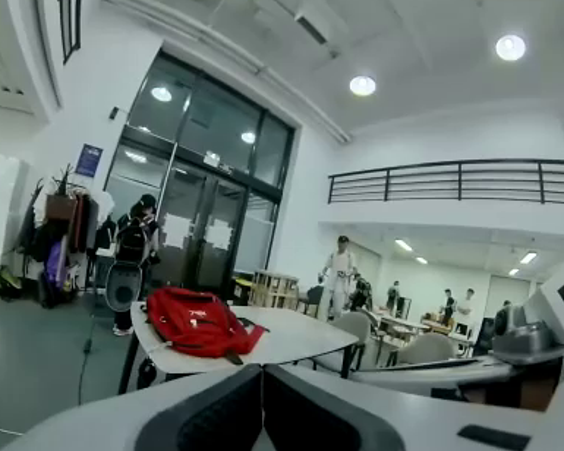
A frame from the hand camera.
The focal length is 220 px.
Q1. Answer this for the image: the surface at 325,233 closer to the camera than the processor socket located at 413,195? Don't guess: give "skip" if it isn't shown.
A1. skip

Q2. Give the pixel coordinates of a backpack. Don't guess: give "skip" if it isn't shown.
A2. 198,321

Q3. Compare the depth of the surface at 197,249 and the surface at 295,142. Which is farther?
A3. The surface at 295,142.

